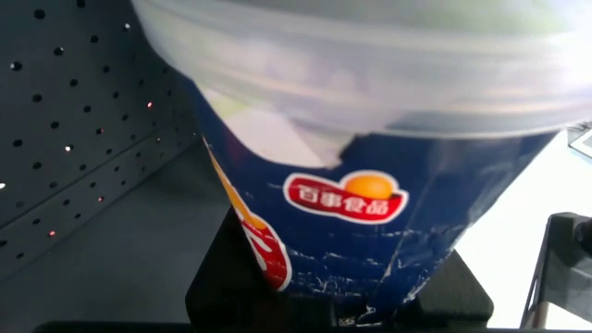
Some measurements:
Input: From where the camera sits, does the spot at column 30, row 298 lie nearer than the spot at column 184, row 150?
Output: Yep
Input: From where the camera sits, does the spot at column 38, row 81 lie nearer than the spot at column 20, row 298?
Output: Yep
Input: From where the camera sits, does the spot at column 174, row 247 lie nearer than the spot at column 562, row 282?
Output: Yep
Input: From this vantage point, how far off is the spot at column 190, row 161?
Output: Around 36.1 cm
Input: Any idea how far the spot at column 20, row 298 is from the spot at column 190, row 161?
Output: Around 18.9 cm
